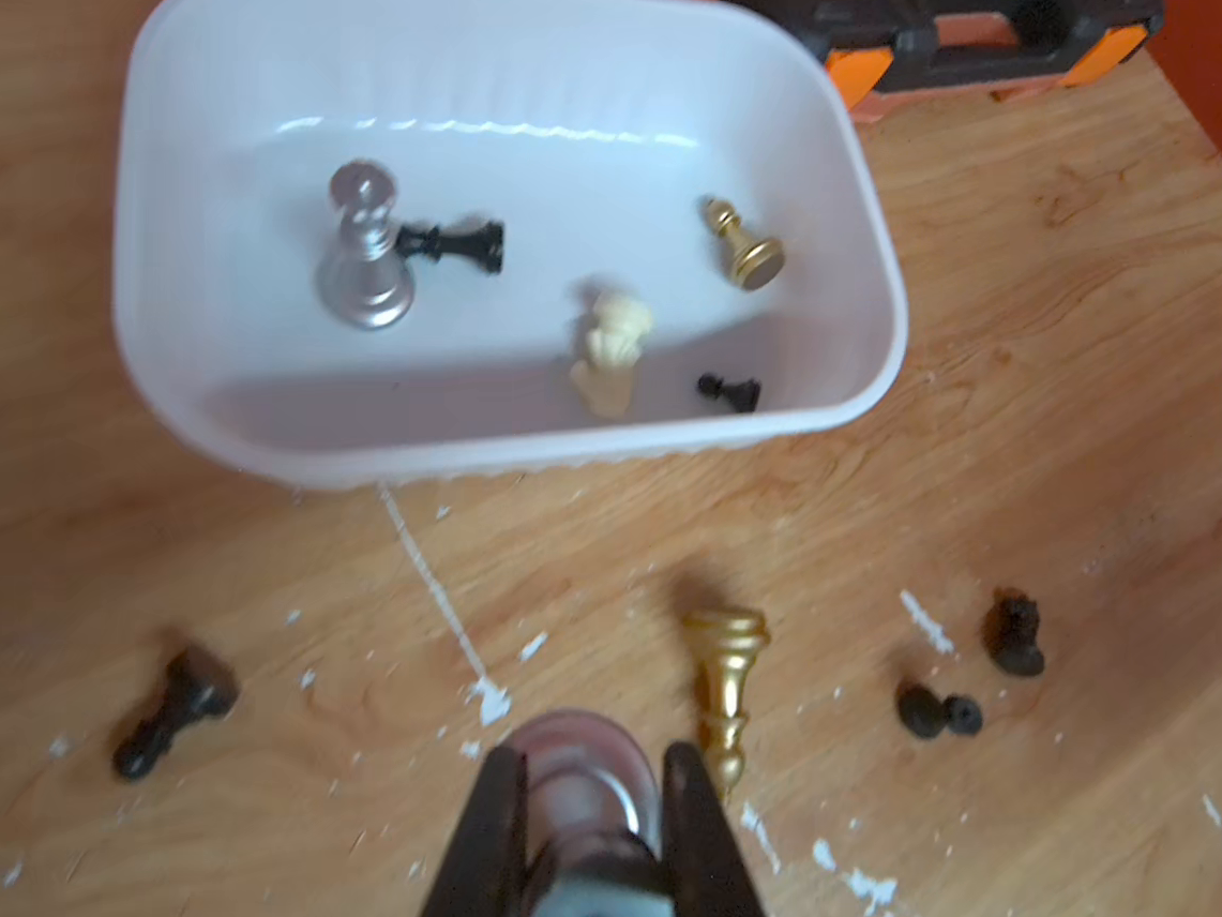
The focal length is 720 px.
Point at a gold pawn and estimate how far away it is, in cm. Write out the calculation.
Location: (743, 242)
Edges: (704, 222), (774, 277)
Size in the image = √((774 − 704)² + (277 − 222)²) = 89 px
True size ≈ 3.9 cm
Distance = focal length × true size ÷ size in the image = 720 × 3.9 ÷ 89 = 31.6 cm
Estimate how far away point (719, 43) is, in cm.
28.8
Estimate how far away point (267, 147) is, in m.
0.27
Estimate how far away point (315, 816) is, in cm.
20.9
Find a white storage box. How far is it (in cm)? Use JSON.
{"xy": [133, 221], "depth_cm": 18.9}
